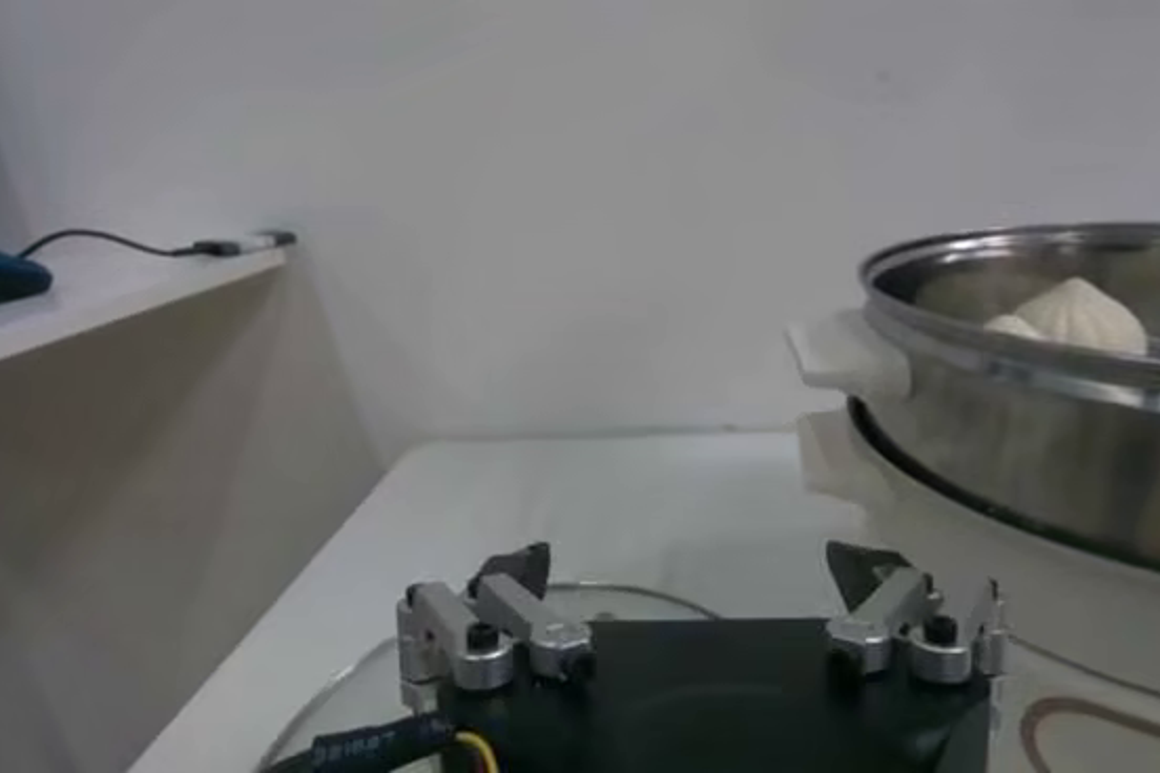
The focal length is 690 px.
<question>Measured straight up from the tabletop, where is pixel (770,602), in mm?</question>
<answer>Approximately 0 mm</answer>
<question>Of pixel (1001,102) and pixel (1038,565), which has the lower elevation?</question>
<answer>Pixel (1038,565)</answer>
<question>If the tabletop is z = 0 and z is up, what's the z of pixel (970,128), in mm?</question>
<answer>Approximately 274 mm</answer>
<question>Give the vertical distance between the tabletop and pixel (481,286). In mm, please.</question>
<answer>Approximately 160 mm</answer>
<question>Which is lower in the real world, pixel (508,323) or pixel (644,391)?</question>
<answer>Pixel (644,391)</answer>
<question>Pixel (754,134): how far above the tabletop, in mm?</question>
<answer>Approximately 281 mm</answer>
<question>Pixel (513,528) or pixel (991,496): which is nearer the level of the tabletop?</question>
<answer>Pixel (513,528)</answer>
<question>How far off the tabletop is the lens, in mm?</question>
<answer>Approximately 299 mm</answer>
